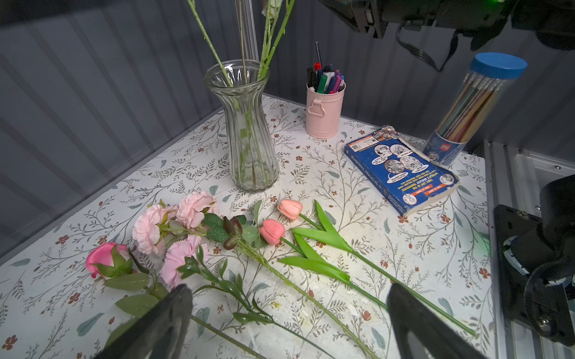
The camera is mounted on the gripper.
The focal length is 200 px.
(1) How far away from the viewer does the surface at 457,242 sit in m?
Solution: Roughly 0.343 m.
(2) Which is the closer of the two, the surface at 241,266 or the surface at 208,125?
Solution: Closer: the surface at 241,266
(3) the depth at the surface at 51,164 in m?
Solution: Around 0.384 m.
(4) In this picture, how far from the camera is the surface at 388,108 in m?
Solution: 0.580 m or so.
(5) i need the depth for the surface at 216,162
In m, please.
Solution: About 0.488 m from the camera.
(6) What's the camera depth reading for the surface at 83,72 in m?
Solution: I'd say 0.377 m.
